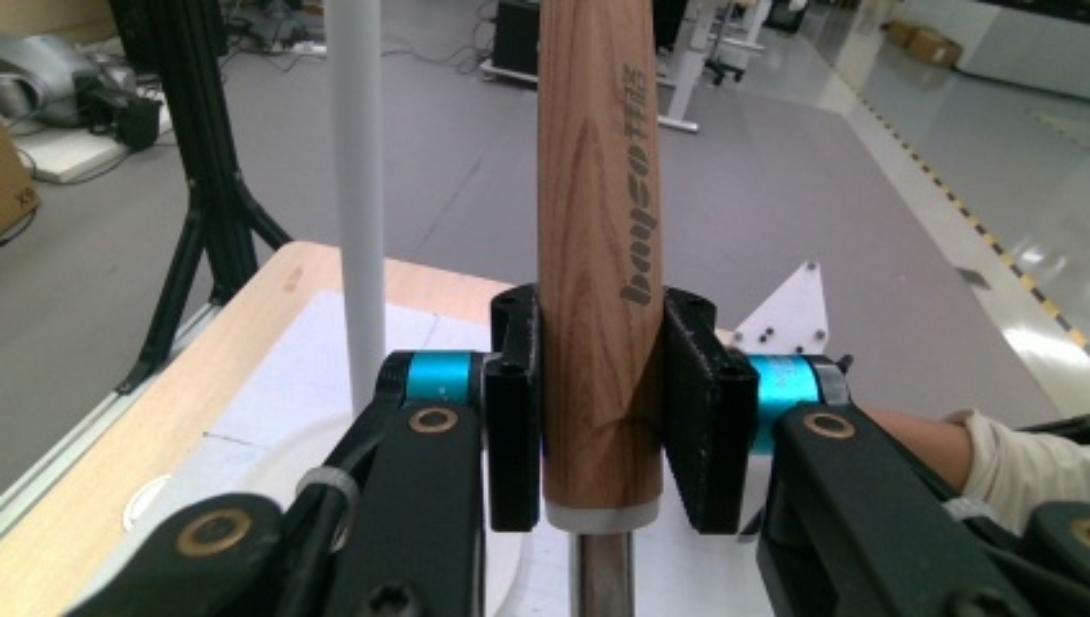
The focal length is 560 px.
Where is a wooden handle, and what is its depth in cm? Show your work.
Location: (600, 248)
Opposite edges: (541, 266), (659, 266)
Span in pixels = 659 − 541 = 118 px
Physical span ≈ 2.0 cm
Depth = focal length × physical span / span in pixels = 560 × 2.0 / 118 = 9.5 cm
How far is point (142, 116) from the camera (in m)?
1.83
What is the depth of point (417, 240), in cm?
177.6
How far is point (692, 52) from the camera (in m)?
2.79
